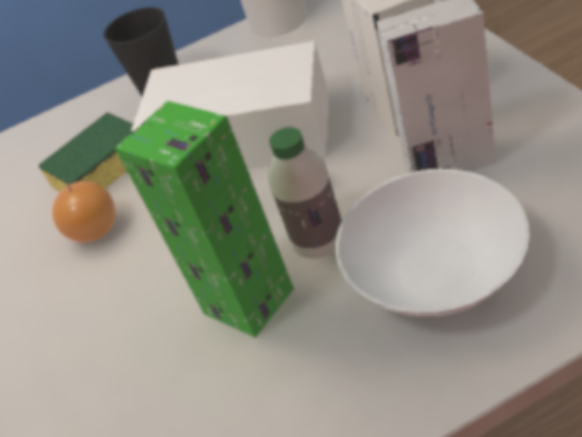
[INFO] Euclidean distance the surface at (313,147) to the box at (441,84): 18.9 cm
[INFO] straight-line distance the sponge at (90,154) to the cup at (142,49): 14.4 cm
[INFO] sensor-to-cup at (142,49) distance: 92.9 cm
